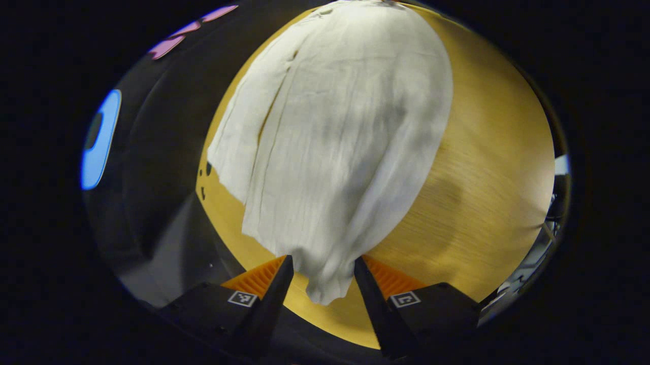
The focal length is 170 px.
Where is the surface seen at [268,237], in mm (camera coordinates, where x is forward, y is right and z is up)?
(201, -76, -82)

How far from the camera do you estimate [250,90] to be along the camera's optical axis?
0.250m

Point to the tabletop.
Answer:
(487, 172)

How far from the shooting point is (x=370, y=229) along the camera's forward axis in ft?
0.408

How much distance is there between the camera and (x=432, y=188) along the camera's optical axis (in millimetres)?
104

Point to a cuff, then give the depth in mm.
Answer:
(328, 284), 134 mm

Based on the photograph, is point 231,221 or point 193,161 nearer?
point 231,221

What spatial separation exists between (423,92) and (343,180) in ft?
0.374

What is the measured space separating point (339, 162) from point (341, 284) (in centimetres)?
13.3

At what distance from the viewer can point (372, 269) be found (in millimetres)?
104

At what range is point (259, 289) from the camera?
0.255 ft

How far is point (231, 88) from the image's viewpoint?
32.3 cm

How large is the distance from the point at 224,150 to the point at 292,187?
0.227m

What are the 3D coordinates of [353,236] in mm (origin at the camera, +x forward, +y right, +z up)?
(129, 24, -50)

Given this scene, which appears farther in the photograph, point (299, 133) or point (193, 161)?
point (193, 161)

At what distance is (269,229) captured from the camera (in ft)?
0.657

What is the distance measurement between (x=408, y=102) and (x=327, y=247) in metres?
0.164

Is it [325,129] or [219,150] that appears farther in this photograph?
[219,150]

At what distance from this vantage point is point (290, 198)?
7.01 inches
